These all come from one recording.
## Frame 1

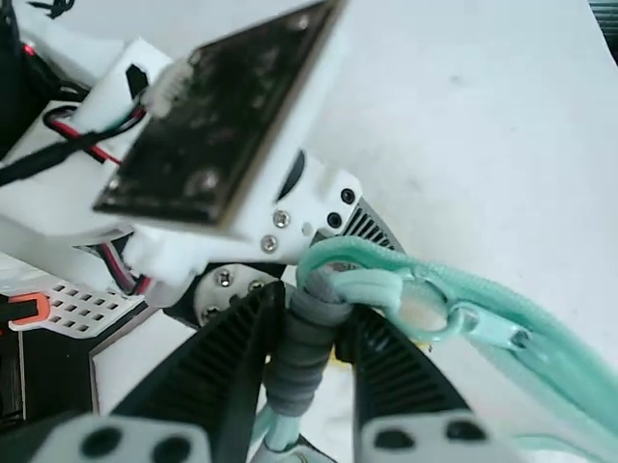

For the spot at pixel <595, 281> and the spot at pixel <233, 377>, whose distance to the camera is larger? The spot at pixel <595, 281> is further away.
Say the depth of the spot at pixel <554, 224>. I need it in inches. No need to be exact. About 16 in from the camera.
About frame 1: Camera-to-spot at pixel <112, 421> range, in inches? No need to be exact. About 3 in from the camera.
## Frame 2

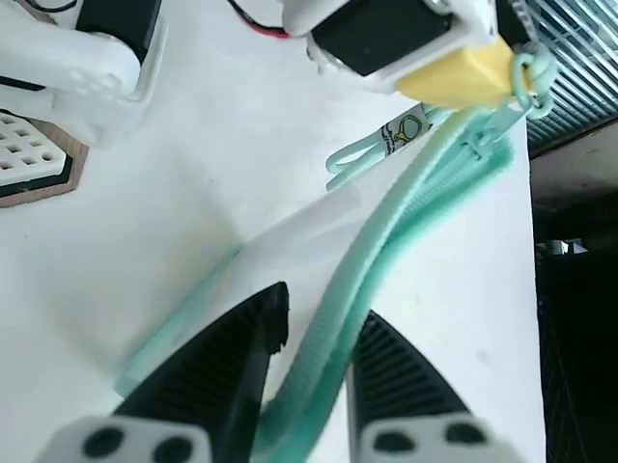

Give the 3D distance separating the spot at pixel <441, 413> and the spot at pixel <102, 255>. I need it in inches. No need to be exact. roughly 9 in
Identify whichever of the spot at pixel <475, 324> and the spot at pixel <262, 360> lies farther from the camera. I'd go with the spot at pixel <475, 324>.
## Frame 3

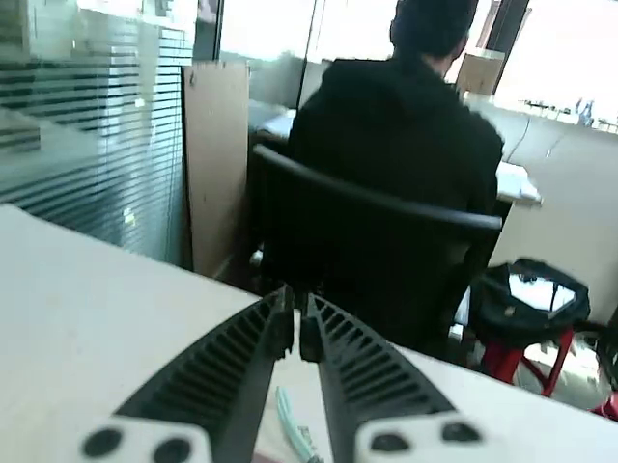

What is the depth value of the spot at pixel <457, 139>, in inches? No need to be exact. 35 in, roughly.
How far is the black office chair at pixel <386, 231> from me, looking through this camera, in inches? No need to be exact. I'd estimate 33 in.
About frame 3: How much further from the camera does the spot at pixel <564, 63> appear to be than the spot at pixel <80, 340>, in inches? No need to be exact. The spot at pixel <564, 63> is farther by 60 in.
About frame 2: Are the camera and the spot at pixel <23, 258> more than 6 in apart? Yes.
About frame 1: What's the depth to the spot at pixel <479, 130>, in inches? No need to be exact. 16 in.
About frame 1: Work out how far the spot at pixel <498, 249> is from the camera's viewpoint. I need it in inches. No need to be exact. Close to 15 in.
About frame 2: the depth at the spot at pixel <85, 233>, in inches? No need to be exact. Its depth is about 10 in.
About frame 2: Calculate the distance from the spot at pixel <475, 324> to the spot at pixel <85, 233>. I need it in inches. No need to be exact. 14 in or so.
